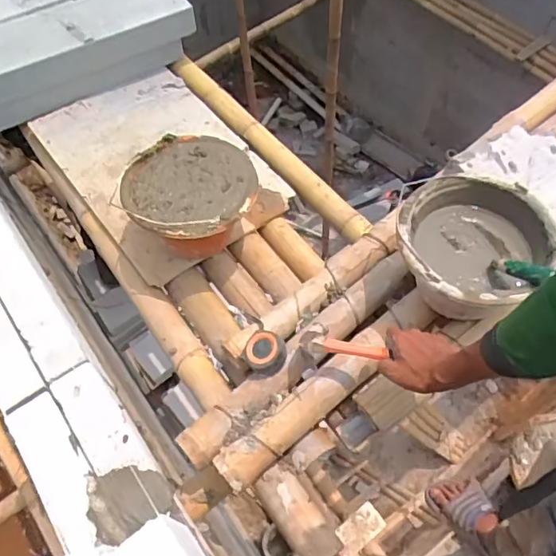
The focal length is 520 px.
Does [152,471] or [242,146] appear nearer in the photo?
[152,471]

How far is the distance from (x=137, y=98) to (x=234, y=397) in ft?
2.814

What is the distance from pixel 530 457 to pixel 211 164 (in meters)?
0.989

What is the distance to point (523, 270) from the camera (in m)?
0.784

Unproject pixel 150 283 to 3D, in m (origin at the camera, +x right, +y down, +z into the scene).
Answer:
(-0.263, 0.011, 1.071)

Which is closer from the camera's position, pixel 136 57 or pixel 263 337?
pixel 263 337

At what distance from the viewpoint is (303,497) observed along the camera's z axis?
34.24 inches

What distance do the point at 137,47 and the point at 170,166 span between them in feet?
1.578

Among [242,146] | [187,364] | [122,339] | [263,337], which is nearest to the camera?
[263,337]

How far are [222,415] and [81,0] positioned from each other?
108.9cm

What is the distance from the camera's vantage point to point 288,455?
0.907 metres

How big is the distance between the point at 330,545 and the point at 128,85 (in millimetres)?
1170

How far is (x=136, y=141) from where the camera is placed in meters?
1.248

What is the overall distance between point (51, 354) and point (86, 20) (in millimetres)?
839

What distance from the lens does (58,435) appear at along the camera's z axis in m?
0.813

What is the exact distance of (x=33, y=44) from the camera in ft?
3.987

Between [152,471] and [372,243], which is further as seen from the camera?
[372,243]

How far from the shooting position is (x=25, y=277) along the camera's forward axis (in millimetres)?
951

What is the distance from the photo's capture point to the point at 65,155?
120.4cm

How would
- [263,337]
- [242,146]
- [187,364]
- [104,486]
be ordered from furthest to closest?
[242,146]
[187,364]
[263,337]
[104,486]

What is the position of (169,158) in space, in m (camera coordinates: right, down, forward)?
(-0.214, -0.235, 1.010)

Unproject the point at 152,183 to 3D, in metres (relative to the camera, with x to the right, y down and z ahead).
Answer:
(-0.240, -0.182, 0.985)

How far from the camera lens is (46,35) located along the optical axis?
1.212 m
